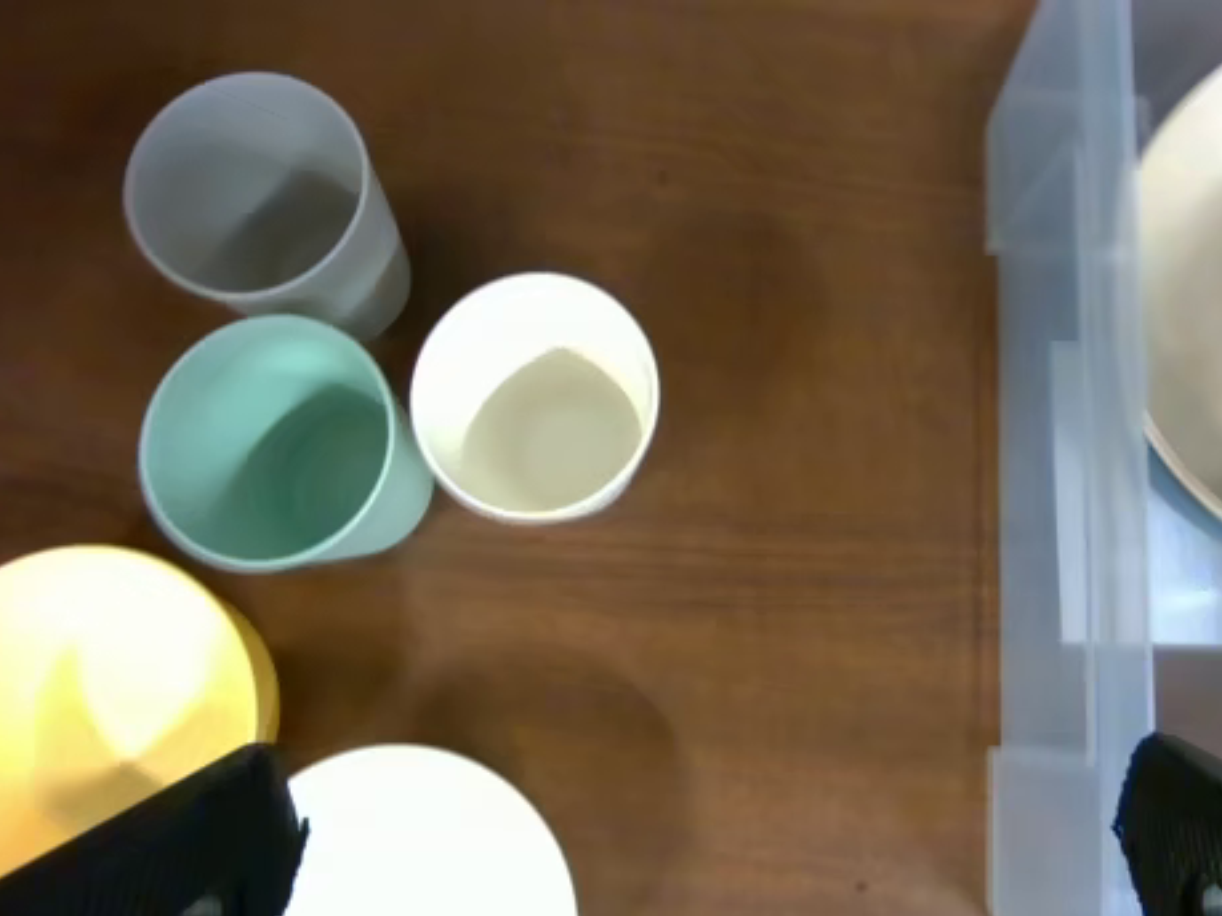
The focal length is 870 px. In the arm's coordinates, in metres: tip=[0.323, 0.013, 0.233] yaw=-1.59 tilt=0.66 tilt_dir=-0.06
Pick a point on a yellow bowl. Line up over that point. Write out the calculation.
Yellow bowl: at (81, 683)
Going straight down, the gripper lands at: (694, 696)
Offset right in the image ~ -0.230 m
Offset up in the image ~ 0.002 m
Image right, in the arm's axes = (cos(yaw), sin(yaw)) = (cos(-1.59), sin(-1.59)) = (-0.019, -1.000)
Image up, in the arm's axes = (-sin(yaw), cos(yaw)) = (1.000, -0.019)
Move = offset right * image right + offset up * image up = -0.230 * (-0.019, -1.000) + 0.002 * (1.000, -0.019) = (0.006, 0.230) m
Goal = tip + move = (0.323, 0.013) + (0.006, 0.230) = (0.329, 0.243) m
Length of the move = sqrt(0.006**2 + 0.230**2) = 0.230 m
Lined up already (within 0.02 m)? 0.230 >= 0.02, so no
